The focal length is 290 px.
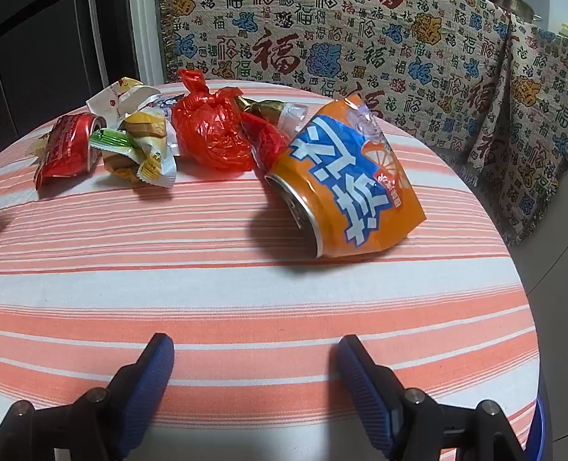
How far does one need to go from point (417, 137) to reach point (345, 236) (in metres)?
0.788

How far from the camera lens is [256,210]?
185 mm

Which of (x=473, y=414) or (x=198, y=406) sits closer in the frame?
(x=473, y=414)

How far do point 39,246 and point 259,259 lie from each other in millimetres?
158

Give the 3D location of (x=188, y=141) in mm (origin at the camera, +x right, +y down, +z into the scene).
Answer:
(-66, -65, 188)

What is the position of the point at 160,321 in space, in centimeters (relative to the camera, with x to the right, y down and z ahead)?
(-6.1, 4.5, 12.6)

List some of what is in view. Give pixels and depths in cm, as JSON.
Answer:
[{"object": "large crushed can", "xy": [344, 187], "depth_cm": 13.8}, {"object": "round worktop", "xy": [259, 293], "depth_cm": 14.3}, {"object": "knotted bag", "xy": [212, 131], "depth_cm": 19.3}, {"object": "patterned cloth", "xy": [351, 29], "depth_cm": 56.0}, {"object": "flattened can", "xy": [67, 149], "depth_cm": 17.1}]

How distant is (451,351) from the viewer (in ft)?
0.412

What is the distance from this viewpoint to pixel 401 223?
15.8 centimetres

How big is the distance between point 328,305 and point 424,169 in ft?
0.612

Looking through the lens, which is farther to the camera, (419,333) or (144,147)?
(144,147)

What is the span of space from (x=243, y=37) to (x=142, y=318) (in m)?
0.701

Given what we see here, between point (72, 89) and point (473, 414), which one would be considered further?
point (72, 89)

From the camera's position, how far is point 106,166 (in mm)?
180

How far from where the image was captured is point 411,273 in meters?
0.160

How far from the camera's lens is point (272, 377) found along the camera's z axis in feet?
0.374

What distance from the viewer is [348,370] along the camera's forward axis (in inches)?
3.92

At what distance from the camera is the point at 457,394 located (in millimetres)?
109
